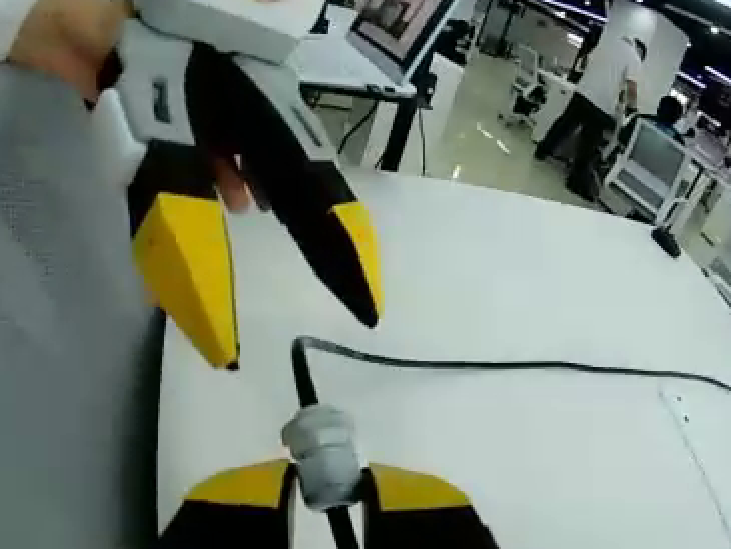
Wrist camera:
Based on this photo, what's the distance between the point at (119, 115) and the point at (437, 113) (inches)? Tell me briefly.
Measured point to point, the point at (119, 115) and the point at (437, 113) are 83.3 inches apart.
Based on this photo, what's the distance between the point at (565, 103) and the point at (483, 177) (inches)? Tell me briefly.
Measured point to point, the point at (565, 103) and the point at (483, 177) are 60.1 inches apart.
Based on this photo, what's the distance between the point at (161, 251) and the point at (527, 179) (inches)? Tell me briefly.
Measured point to point, the point at (161, 251) and the point at (527, 179) are 133.4 inches apart.
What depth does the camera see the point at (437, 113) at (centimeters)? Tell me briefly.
The point at (437, 113) lies at roughly 203.0 centimeters from the camera.
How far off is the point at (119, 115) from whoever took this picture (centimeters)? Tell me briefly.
The camera sees the point at (119, 115) at a depth of 11.3 centimeters.
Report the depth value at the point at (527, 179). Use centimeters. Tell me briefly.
The distance between the lens and the point at (527, 179) is 312.3 centimeters.
